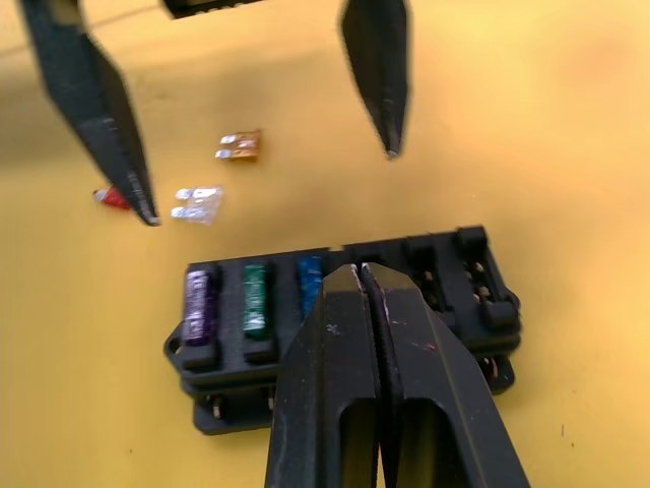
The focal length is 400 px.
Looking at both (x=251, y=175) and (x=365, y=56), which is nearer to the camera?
(x=365, y=56)

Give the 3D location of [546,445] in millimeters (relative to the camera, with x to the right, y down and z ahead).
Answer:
(58, 54, 104)

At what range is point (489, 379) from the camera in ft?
0.365

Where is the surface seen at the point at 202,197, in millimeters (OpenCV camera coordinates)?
(-50, -18, 159)

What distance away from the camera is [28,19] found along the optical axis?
9.8 centimetres

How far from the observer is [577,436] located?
0.345 feet

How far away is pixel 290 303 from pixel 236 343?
0.018 meters

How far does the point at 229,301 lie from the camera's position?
0.114m

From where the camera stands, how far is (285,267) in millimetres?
120

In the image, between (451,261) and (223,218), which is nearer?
(451,261)

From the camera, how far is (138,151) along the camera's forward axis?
0.350ft

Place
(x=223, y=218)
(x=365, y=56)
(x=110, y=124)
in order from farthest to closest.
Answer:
(x=223, y=218) > (x=365, y=56) > (x=110, y=124)

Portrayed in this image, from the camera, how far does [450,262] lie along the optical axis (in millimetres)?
117

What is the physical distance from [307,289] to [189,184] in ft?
0.265

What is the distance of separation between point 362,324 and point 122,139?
0.077 meters

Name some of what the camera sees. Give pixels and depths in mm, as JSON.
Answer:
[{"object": "orange fuse", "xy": [240, 144], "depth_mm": 173}]

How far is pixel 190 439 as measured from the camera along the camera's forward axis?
0.109 m
